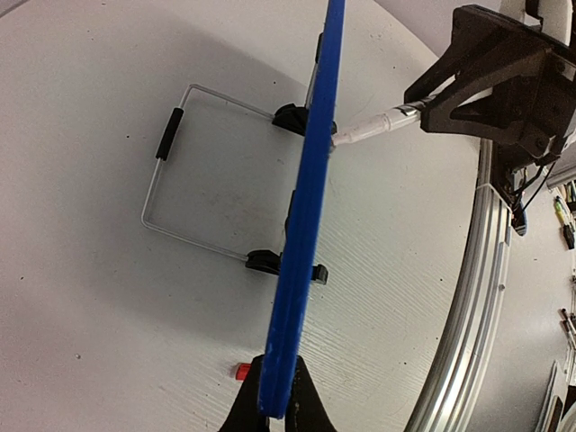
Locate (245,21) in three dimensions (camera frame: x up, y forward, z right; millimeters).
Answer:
(261, 367, -48)

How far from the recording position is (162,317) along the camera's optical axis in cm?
22.5

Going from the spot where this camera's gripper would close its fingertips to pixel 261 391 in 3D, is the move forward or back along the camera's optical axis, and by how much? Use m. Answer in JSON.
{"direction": "back", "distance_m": 0.036}

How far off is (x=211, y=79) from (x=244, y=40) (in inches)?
3.55

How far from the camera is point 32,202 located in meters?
0.207

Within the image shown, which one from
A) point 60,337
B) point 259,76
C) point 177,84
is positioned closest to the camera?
point 60,337

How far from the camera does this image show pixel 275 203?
29.6cm

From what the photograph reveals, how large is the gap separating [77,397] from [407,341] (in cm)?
33.3

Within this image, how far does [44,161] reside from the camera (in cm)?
22.0

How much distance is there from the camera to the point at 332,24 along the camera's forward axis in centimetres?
8.3

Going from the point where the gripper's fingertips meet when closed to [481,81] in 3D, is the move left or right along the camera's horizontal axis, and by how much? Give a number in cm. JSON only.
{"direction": "right", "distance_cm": 10.0}

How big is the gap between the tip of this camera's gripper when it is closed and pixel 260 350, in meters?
0.169

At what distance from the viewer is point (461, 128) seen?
0.468 feet

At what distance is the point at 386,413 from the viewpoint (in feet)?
0.887

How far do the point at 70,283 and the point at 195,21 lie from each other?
336mm

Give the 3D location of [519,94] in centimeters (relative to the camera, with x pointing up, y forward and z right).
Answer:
(6.7, 13.1, 13.9)

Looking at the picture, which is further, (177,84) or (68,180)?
(177,84)

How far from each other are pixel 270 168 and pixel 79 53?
257 millimetres

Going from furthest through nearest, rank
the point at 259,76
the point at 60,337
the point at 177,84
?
1. the point at 259,76
2. the point at 177,84
3. the point at 60,337

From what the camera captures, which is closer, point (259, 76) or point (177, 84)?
point (177, 84)

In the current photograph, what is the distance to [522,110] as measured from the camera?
0.135 meters

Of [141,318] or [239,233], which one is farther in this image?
[239,233]

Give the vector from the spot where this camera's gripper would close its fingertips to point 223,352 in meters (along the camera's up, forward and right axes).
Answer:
(-0.067, 0.141, -0.048)

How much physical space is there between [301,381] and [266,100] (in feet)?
1.020

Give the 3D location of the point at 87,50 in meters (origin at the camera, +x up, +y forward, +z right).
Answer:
(0.180, 0.266, -0.217)

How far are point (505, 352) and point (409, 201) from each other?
1.002 feet

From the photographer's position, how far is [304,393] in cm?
6.8
